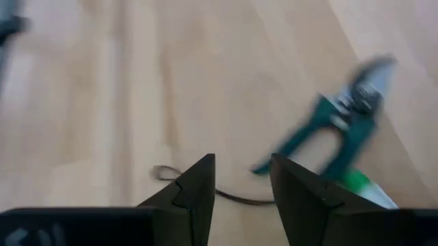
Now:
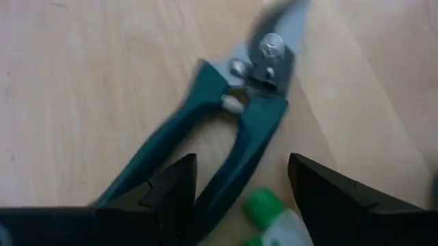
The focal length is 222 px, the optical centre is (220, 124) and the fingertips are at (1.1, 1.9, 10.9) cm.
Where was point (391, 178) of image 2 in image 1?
out of view
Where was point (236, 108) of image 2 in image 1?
[344, 127]
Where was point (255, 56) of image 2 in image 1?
[354, 94]
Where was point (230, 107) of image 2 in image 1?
[340, 126]
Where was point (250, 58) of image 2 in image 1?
[351, 95]
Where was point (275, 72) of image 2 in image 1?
[370, 106]
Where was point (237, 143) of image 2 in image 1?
[344, 146]
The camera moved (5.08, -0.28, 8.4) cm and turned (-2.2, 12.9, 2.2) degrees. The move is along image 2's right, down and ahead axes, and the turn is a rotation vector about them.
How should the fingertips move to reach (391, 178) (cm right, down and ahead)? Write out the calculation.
Same point in image 1: out of view, so can't triangulate
Estimated depth ≈ 11.5 cm
Right of the camera = (x - centre x) * depth / focal length = (391 - 220) * 11.5 / 222 = 8.9 cm
Down from the camera = (y - centre y) * depth / focal length = (178 - 124) * 11.5 / 222 = 2.8 cm
From the fingertips = (right, down, depth) - fingertips = (8.9, 2.8, 11.5) - (1.1, 1.9, 10.9) = (7.8, 0.9, 0.6) cm
Is that point where the fingertips would close? no
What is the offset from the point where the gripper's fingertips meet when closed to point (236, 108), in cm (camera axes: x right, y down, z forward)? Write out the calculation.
Same point in image 1: (344, 127)
Lens distortion: small
Corrected for the turn = (344, 127) rotated by (2.2, -12.9, -2.2) degrees = (285, 115)
Disparity in x = 285 - 236 = 49 px
Pixels from centre = 285 - 220 = 65 px
Depth = (focal length * move right - pixels from centre * move ahead) / disparity = (222 * 5.08 - 65 * 8.4) / 49 = (1127.76 - 546) / 49 = 581.76 / 49 = 11.9 cm
Right of the camera = (x - centre x) * depth / focal length = (236 - 220) * 11.9 / 222 = 0.9 cm
Down from the camera = (y - centre y) * depth / focal length = (108 - 124) * 11.9 / 222 = -0.9 cm
From the fingertips = (right, down, depth) - fingertips = (0.9, -0.9, 11.9) - (1.1, 1.9, 10.9) = (-0.2, -2.8, 1.0) cm
Is that point where the fingertips would close? no
